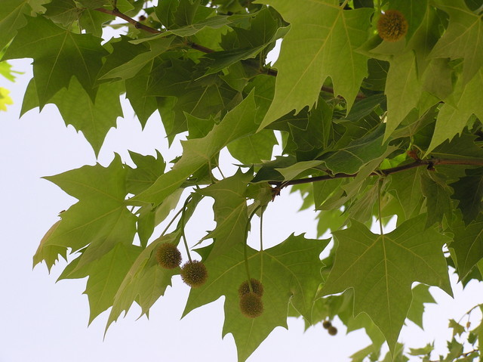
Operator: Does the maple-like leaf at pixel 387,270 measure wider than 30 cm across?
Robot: no
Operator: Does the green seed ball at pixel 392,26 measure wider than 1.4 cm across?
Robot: yes
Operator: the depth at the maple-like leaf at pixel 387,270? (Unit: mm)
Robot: 1022 mm
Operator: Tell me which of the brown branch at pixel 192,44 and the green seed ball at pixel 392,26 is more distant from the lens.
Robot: the brown branch
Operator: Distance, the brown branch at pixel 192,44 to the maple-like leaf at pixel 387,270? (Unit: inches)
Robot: 13.8 in
